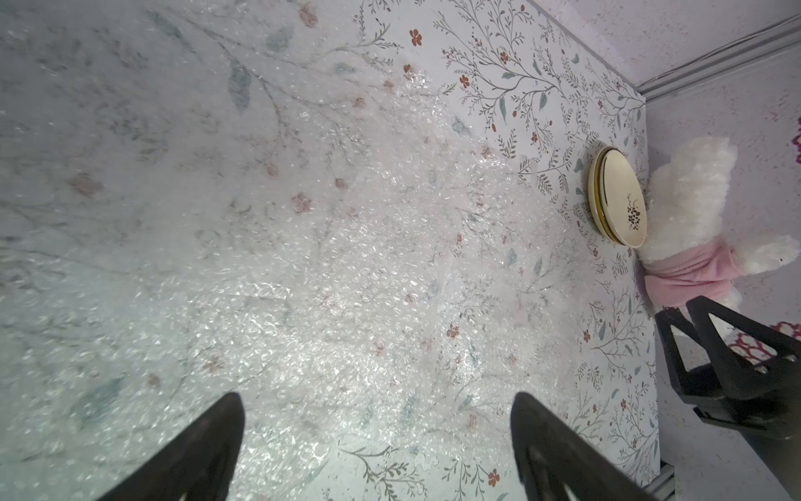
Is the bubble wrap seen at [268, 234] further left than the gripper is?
Yes.
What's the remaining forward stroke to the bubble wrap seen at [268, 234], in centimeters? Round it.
About 13 centimetres.
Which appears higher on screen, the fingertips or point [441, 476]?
The fingertips.
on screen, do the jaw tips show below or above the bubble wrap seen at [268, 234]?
Below.
